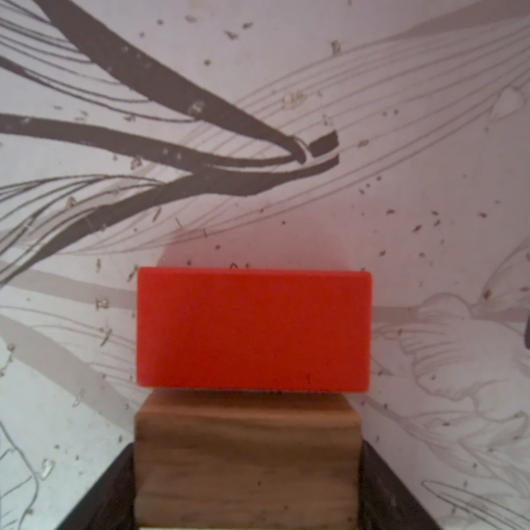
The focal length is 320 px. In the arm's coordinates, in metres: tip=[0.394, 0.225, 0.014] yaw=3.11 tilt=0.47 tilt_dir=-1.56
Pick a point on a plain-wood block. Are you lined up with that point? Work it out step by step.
Plain-wood block: at (246, 474)
Going straight down, the gripper lands at: (248, 462)
Gap right in the picture ≈ 0.000 m
Gap up in the picture ≈ 0.004 m
Picture right, in the arm's axes = (cos(yaw), sin(yaw)) = (cos(3.11), sin(3.11)) = (-1.000, 0.032)
Picture up, in the arm's axes = (-sin(yaw), cos(yaw)) = (-0.032, -1.000)
Move = gap right · picture right + gap up · picture up = 0.000 · (-1.000, 0.032) + 0.004 · (-0.032, -1.000) = (0.000, -0.004) m
New position = tip + move = (0.394, 0.225) + (0.000, -0.004) = (0.394, 0.221) m
Distance to move = √(0.000² + (-0.004)²) = 0.004 m
Lined up (within 0.02 m)? 0.004 < 0.02, so yes
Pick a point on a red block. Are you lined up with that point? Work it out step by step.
Red block: at (254, 332)
Going straight down, the gripper lands at: (248, 462)
Gap right in the picture ≈ 0.002 m
Gap up in the picture ≈ 0.037 m
Picture right, in the arm's axes = (cos(yaw), sin(yaw)) = (cos(3.11), sin(3.11)) = (-1.000, 0.032)
Picture up, in the arm's axes = (-sin(yaw), cos(yaw)) = (-0.032, -1.000)
Move = gap right · picture right + gap up · picture up = 0.002 · (-1.000, 0.032) + 0.037 · (-0.032, -1.000) = (-0.003, -0.037) m
New position = tip + move = (0.394, 0.225) + (-0.003, -0.037) = (0.391, 0.188) m
Distance to move = √((-0.003)² + (-0.037)²) = 0.037 m
Lined up (within 0.02 m)? 0.037 ≥ 0.02, so no
